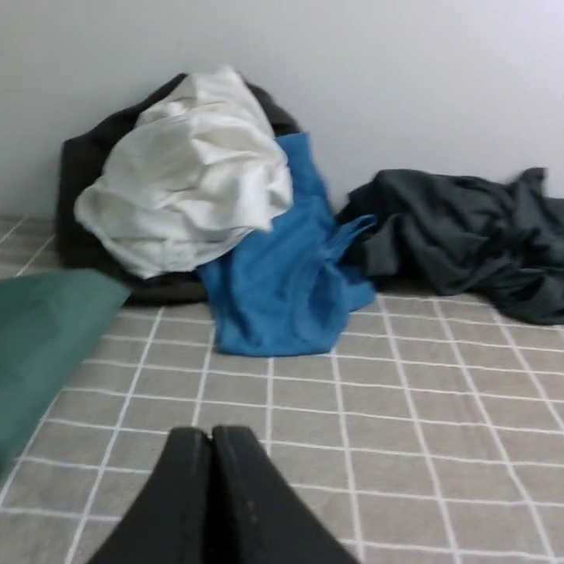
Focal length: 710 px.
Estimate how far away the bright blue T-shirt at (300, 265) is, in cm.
64.7
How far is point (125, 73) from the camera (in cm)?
72.9
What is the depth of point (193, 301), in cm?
63.7
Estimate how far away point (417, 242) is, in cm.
66.7
